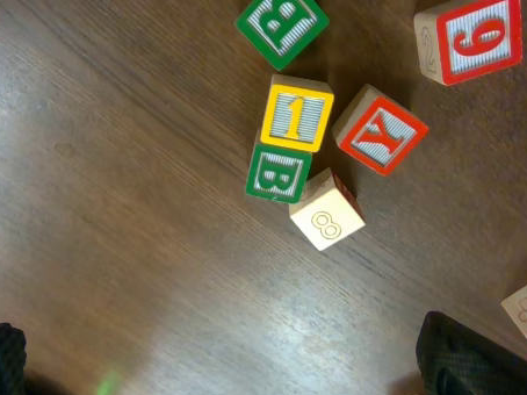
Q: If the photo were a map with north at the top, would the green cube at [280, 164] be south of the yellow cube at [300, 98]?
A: yes
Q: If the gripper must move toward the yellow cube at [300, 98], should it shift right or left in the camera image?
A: right
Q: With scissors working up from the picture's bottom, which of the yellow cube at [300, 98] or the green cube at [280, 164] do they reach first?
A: the green cube
